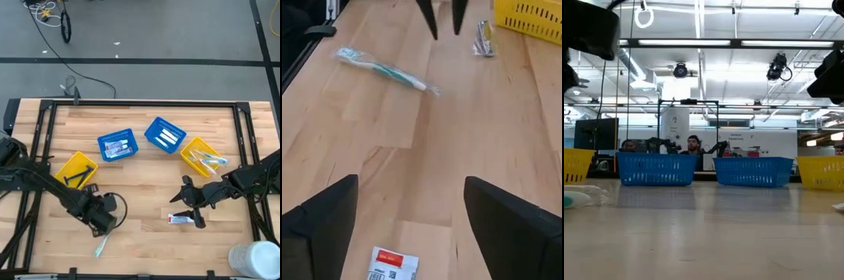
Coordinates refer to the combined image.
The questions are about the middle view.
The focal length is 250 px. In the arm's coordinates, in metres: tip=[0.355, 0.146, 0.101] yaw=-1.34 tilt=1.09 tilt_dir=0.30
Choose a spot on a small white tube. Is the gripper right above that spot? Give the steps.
Small white tube: pixel (393, 265)
Where the gripper would land: (424, 263)
Gap right in the picture ~ -0.023 m
Gap up in the picture ~ -0.002 m
Picture right, in the arm's axes = (cos(yaw), sin(yaw)) = (cos(-1.34), sin(-1.34)) = (0.229, -0.973)
Picture up, in the arm's axes = (-sin(yaw), cos(yaw)) = (0.973, 0.229)
Move = gap right * picture right + gap up * picture up = -0.023 * (0.229, -0.973) + (-0.002) * (0.973, 0.229) = (-0.007, 0.022) m
Goal = tip + move = (0.355, 0.146) + (-0.007, 0.022) = (0.348, 0.168) m
Length of the move = sqrt((-0.007)**2 + 0.022**2) = 0.023 m
Lined up (within 0.02 m)? 0.023 >= 0.02, so no
